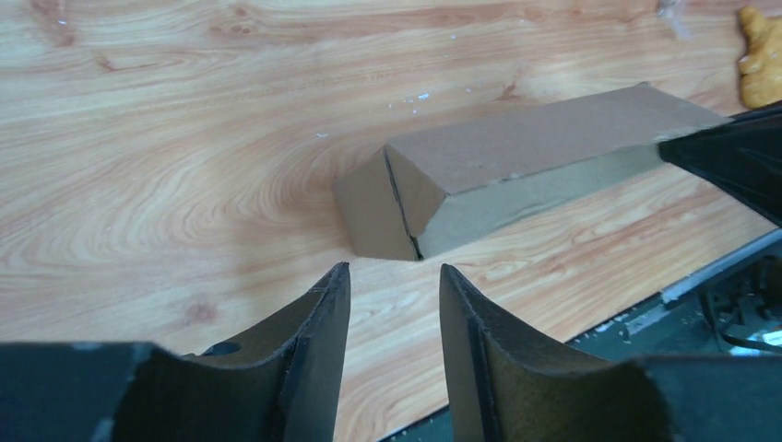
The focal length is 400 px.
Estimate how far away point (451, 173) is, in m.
0.148
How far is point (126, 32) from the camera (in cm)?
21.2
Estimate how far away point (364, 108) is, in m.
0.262
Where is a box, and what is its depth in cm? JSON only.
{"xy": [457, 179], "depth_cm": 14.4}
